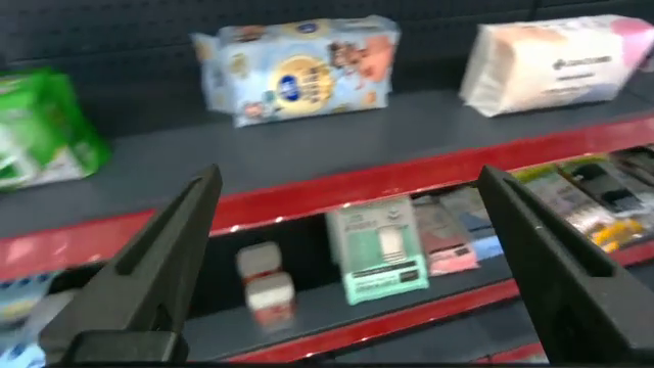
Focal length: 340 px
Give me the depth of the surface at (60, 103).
12.9 in
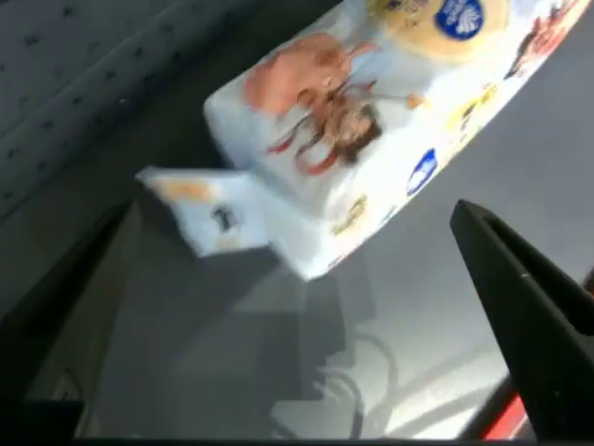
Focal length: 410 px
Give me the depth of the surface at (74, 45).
8.7 in
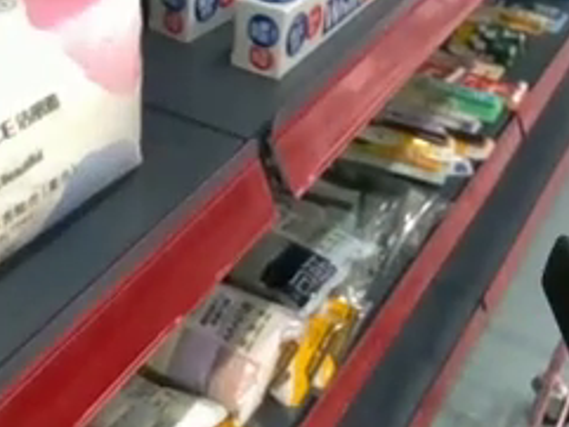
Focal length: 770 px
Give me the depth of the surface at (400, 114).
49.9 in
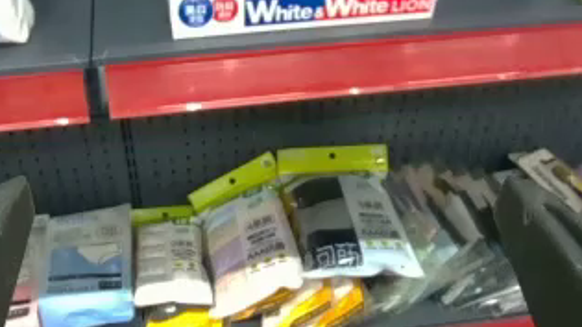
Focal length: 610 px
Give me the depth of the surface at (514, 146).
39.6 in
